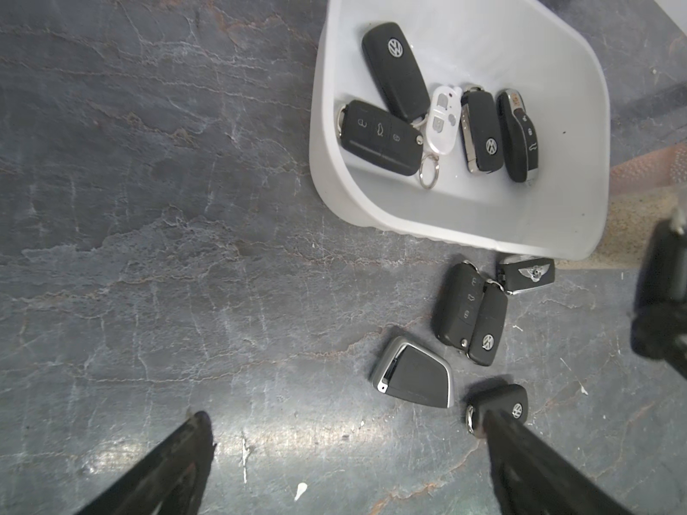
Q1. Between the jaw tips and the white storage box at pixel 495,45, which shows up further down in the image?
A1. the jaw tips

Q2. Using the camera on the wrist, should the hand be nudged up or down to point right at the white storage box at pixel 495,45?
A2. up

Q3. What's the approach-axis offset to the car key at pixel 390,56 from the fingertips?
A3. roughly 179 millimeters

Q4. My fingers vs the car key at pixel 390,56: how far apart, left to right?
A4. 30 millimeters to the right

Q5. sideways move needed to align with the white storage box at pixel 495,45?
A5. 117 millimeters to the right

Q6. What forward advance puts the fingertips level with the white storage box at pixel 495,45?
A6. roughly 213 millimeters

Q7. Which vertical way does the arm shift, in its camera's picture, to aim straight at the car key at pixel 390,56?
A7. up

